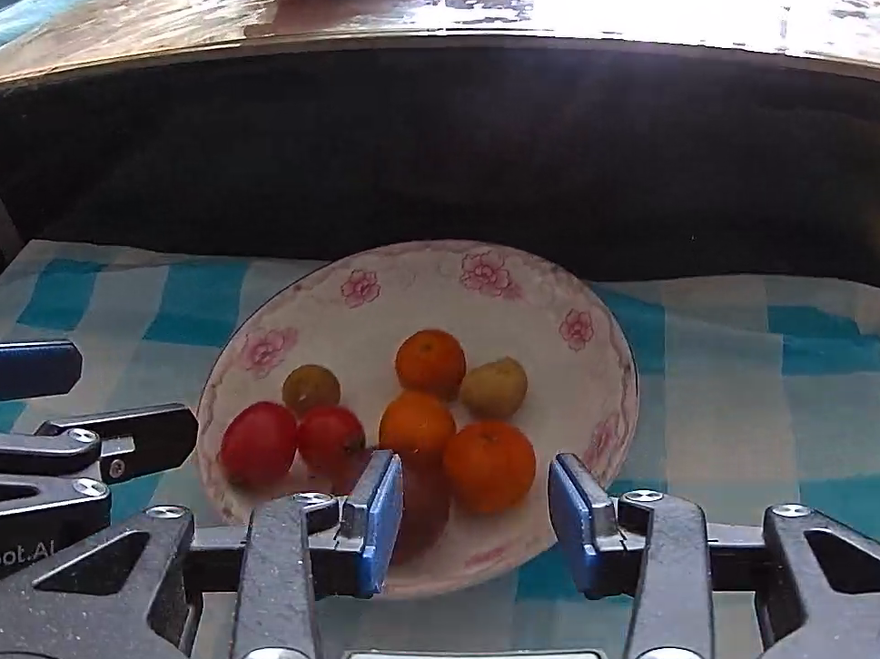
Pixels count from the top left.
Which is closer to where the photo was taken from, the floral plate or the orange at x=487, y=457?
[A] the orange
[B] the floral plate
[A] the orange
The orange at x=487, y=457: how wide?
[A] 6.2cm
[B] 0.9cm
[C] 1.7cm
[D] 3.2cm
[D] 3.2cm
